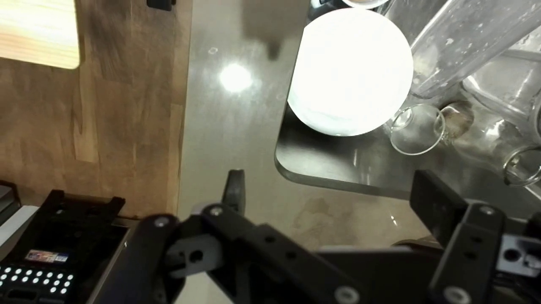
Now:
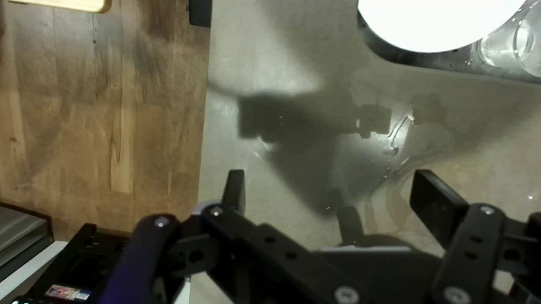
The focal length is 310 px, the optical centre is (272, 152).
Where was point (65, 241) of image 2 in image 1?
[33, 206]
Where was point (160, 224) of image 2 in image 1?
on the gripper
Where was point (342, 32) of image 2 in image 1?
[266, 165]
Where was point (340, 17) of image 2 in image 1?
[265, 157]
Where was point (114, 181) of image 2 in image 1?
[79, 152]
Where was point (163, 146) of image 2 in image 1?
[126, 120]
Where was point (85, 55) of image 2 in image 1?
hidden
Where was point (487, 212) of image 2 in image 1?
on the gripper
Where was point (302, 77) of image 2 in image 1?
hidden
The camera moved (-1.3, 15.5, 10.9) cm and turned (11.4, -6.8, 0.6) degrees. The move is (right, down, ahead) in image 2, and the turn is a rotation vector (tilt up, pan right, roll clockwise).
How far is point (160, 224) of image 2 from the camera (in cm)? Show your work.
Match in image 1: it moves with the camera, so can't triangulate
Estimated depth: about 10.4 cm
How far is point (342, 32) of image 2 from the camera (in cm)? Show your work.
Match in image 1: (266, 165)
Lens distortion: small
Without the rotation = (266, 165) rotated by (-11.4, 6.8, -0.6) degrees = (304, 228)
Shift in y = 228 - 32 = 196 px
Pixels from centre = 228 - 152 = 76 px
Depth = (focal length * move down - pixels from centre * move ahead) / shift = (310 * 15.5 - 76 * 10.9) / 196 = (4805 - 828.4) / 196 = 3976.6 / 196 = 20.3 cm
